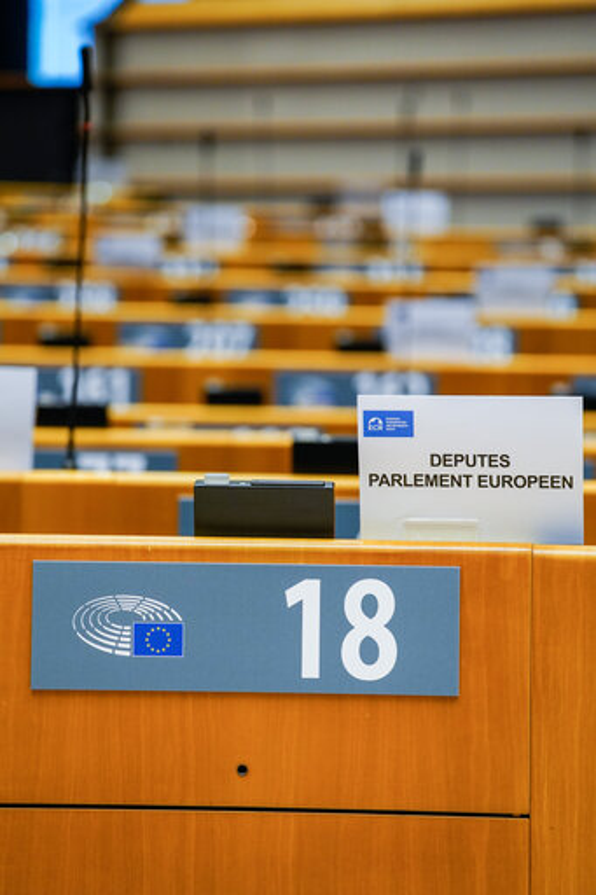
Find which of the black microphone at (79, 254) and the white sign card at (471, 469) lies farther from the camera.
The black microphone.
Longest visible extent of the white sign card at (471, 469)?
0.6 ft.
